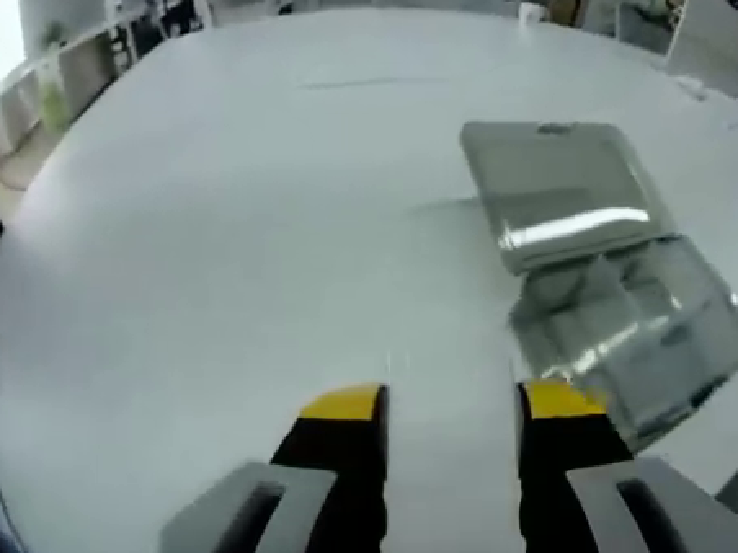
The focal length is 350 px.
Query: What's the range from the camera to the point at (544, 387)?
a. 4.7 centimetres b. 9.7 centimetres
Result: b
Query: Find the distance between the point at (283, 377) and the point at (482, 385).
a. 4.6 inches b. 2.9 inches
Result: a
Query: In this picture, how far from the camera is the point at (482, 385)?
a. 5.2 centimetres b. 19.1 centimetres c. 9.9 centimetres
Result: b
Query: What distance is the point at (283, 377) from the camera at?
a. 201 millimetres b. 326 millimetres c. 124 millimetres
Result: a
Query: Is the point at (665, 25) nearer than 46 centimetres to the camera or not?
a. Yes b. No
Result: b
